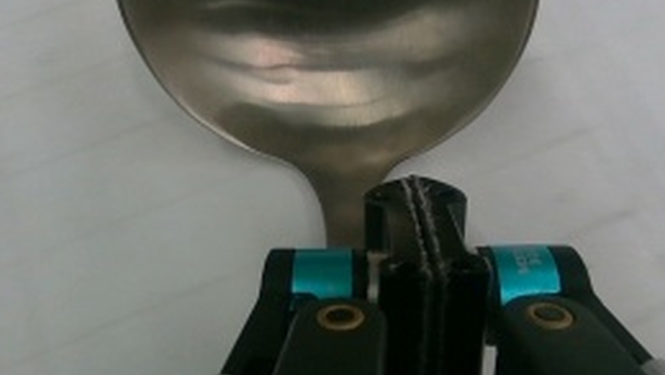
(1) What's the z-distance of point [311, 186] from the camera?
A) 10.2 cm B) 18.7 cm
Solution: A
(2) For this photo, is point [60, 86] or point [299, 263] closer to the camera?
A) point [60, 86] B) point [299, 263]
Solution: B
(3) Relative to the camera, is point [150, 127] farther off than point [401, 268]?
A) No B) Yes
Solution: B
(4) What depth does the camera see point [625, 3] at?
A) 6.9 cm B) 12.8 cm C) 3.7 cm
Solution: B
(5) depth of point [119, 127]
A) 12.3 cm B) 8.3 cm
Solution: A
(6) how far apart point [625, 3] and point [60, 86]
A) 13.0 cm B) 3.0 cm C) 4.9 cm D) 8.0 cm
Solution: A
